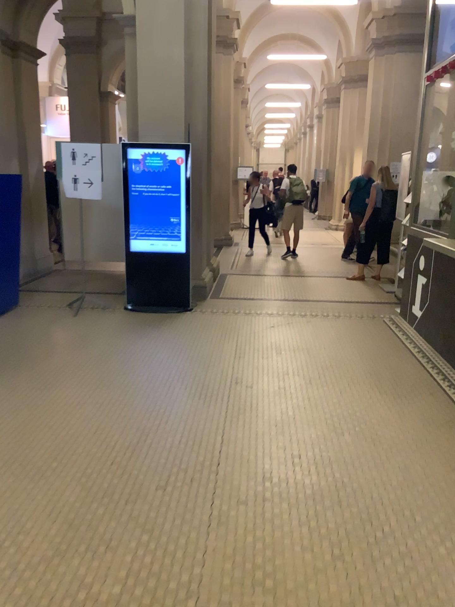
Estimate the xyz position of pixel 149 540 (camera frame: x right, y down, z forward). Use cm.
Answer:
(-32, 99, 207)

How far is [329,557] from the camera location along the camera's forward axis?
199 cm

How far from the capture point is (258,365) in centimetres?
395

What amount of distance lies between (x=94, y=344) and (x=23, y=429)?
145 centimetres

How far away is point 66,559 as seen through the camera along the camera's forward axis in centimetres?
196

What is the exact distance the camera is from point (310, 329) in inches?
187

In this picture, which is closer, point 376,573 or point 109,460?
point 376,573

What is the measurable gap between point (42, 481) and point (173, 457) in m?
0.65

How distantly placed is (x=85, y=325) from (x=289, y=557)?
3325 millimetres

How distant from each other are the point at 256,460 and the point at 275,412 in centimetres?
57

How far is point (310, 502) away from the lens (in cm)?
233

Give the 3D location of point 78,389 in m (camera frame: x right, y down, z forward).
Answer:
(-1.02, 0.63, 3.49)

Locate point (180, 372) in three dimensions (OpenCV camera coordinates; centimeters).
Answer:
(-35, 57, 380)

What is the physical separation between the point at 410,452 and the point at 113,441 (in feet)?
5.37

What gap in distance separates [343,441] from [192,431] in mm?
869

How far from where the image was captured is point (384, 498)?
2.38 m

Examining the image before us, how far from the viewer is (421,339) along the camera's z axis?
4461 mm

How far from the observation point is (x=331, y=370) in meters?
3.89

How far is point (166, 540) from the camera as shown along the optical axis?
6.79 ft
